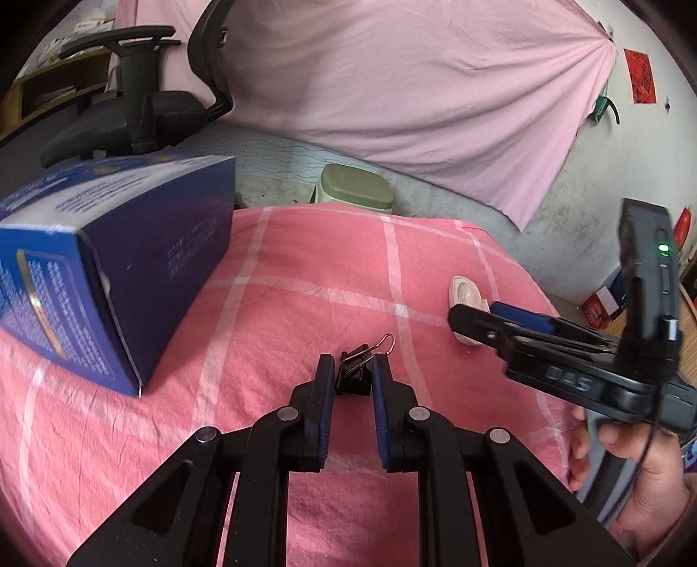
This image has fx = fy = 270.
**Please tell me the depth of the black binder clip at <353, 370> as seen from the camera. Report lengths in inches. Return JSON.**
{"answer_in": 4.6}

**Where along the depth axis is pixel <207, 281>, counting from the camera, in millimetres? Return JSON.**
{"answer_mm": 147}

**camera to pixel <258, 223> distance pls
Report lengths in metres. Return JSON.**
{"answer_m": 0.200}

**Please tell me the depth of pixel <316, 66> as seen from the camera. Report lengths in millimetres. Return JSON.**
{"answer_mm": 595}

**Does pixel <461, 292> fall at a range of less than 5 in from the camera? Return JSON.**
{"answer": false}

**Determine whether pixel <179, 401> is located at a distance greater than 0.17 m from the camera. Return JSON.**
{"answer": false}

